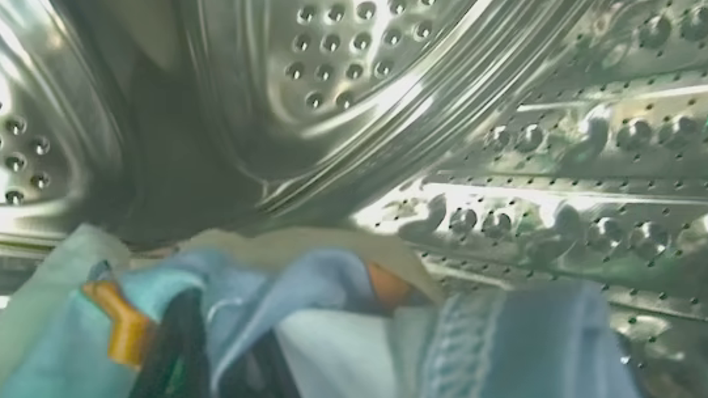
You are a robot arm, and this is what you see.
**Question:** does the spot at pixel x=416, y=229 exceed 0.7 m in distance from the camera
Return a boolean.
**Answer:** false

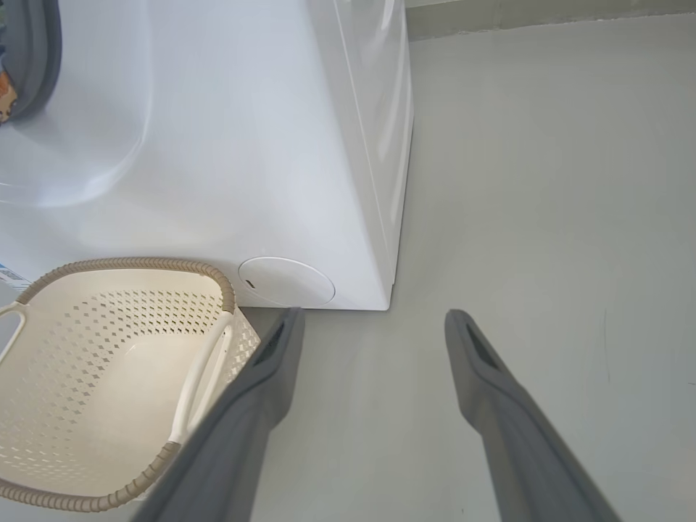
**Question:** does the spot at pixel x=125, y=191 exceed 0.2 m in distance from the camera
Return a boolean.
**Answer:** true

